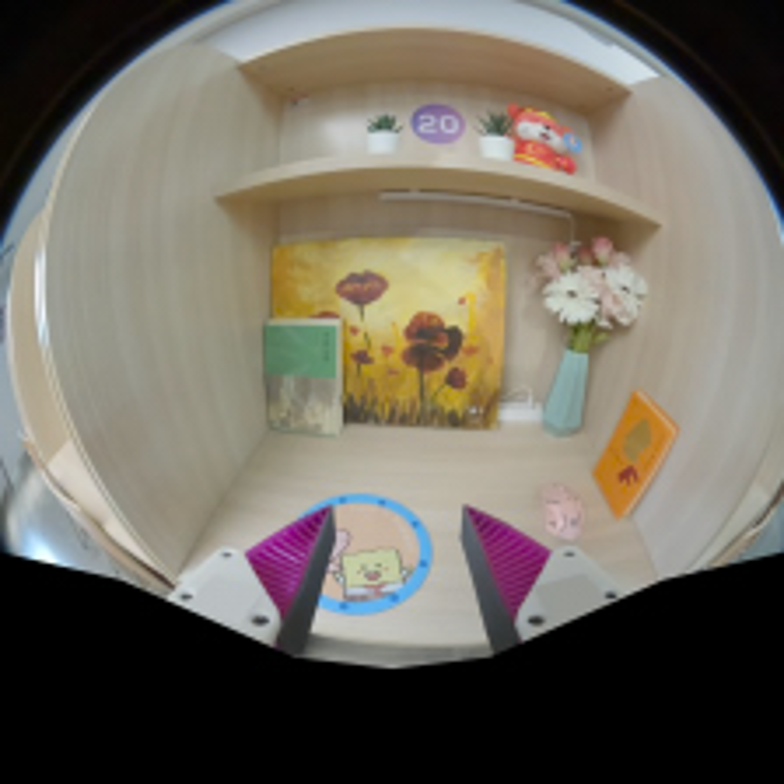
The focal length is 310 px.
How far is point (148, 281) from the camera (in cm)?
27.0
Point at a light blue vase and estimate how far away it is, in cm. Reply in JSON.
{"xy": [568, 386], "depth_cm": 55.0}
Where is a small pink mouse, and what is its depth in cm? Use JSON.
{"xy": [561, 519], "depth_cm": 38.5}
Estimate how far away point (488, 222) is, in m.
0.551
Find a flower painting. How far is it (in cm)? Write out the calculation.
Pixel: (386, 334)
Edges: (388, 239), (388, 421)
Span in the image = 421 - 239 = 182 px
Real span: about 38.2 cm
Depth = focal length * real span / span in the image = 310 * 38.2 / 182 = 65.1 cm
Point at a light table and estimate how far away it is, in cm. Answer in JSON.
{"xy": [421, 624], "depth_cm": 28.7}
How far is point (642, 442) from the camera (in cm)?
36.2
